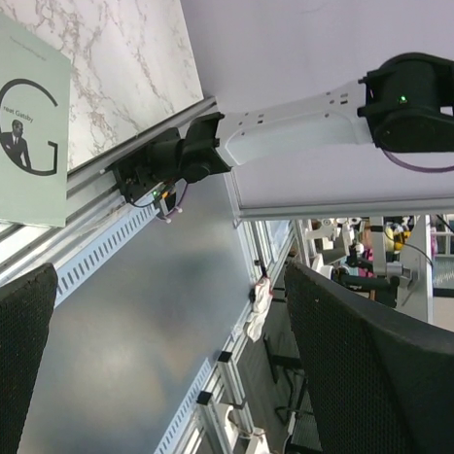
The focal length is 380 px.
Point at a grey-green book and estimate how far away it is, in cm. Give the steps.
Pixel: (7, 87)
Endpoints: (2, 220), (11, 19)
Size in the image = √((11 - 2)² + (220 - 19)²) = 201 px
Real size ≈ 21.4 cm
Depth = focal length × real size / size in the image = 380 × 21.4 / 201 = 40.5 cm
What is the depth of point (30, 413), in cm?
43.3
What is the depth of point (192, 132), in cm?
56.3
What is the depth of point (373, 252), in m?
0.95
